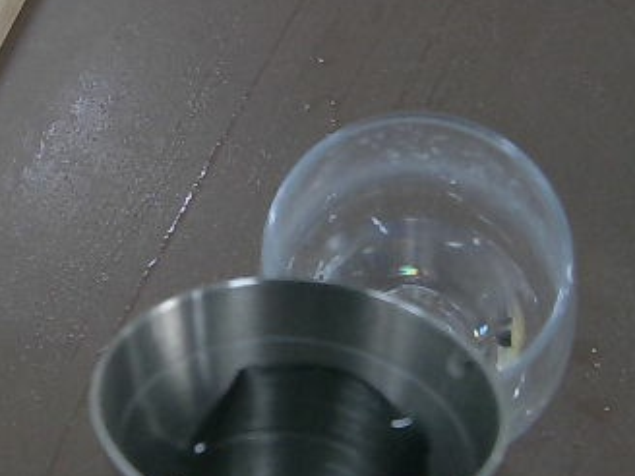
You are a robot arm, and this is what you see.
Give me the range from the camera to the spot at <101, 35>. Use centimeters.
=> about 44.0 cm
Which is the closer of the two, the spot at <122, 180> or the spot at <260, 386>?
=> the spot at <260, 386>
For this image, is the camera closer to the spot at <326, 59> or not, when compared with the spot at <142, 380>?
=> no
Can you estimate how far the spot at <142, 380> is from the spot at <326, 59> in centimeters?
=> about 26.1 cm
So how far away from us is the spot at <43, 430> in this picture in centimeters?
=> about 37.8 cm
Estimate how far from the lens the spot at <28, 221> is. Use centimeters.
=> about 41.0 cm
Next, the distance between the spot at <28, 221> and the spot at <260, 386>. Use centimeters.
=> about 24.0 cm
